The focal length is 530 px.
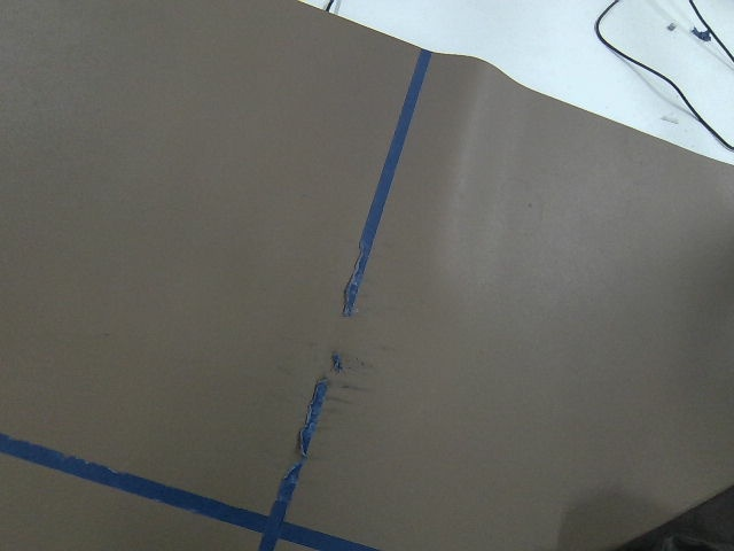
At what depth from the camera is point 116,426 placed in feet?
1.097

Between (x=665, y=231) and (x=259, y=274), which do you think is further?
(x=665, y=231)

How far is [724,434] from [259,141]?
1.395ft

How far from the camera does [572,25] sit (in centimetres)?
66.9

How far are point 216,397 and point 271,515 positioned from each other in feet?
0.270

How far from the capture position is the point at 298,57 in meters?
0.449

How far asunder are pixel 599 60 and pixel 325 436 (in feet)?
1.889

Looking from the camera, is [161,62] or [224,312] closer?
[224,312]

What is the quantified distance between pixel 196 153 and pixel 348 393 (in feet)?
0.696

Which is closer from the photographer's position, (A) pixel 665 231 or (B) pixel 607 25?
(A) pixel 665 231

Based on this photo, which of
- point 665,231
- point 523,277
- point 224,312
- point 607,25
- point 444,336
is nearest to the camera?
point 224,312

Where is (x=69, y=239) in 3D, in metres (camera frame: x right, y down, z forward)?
(-0.205, -0.027, 0.366)

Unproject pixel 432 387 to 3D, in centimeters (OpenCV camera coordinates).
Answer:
(4.7, 7.7, 38.0)

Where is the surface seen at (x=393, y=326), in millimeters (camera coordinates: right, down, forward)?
(19, 35, 389)

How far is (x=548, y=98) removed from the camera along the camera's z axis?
1.590 feet

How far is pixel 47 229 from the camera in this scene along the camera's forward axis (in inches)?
14.40

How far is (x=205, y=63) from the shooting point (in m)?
0.431

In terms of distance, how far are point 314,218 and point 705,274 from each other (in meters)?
0.335

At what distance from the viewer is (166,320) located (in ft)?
1.183

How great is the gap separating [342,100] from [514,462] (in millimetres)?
311

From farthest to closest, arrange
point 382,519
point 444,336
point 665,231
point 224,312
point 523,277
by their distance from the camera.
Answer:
point 665,231
point 523,277
point 444,336
point 224,312
point 382,519

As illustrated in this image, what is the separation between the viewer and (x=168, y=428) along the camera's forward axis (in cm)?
33.9

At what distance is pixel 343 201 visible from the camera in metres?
0.413
